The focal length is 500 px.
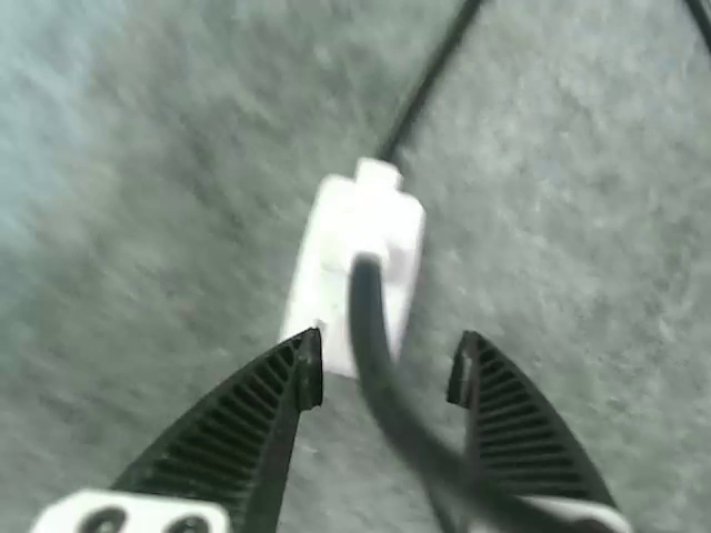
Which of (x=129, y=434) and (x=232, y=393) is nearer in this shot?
(x=232, y=393)

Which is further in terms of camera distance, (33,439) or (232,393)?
(33,439)

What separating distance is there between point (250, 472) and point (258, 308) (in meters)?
0.070

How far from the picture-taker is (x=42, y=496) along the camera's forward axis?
156 mm

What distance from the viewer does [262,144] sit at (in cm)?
15.0

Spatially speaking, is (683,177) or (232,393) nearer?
(232,393)

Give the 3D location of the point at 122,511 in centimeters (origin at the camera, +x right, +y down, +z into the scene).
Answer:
(-3.2, 3.6, 7.2)

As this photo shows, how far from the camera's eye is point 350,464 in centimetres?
15.7

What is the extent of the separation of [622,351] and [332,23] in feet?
0.429

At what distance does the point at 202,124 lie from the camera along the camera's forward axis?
149mm

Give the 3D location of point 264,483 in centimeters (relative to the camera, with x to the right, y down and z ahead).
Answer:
(-1.5, 3.9, 8.8)

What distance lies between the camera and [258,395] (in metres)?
0.105

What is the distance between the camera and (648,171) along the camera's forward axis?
151 mm

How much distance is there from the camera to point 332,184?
14.4 centimetres

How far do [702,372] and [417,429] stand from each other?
11.0cm

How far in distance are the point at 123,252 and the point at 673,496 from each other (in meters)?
0.182

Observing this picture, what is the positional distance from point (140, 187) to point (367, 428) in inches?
3.91

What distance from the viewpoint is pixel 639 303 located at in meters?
0.152

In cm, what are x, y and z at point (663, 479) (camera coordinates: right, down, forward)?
(9.6, 6.7, 15.4)

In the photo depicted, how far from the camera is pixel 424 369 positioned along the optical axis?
155 millimetres

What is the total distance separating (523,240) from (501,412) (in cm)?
7.1
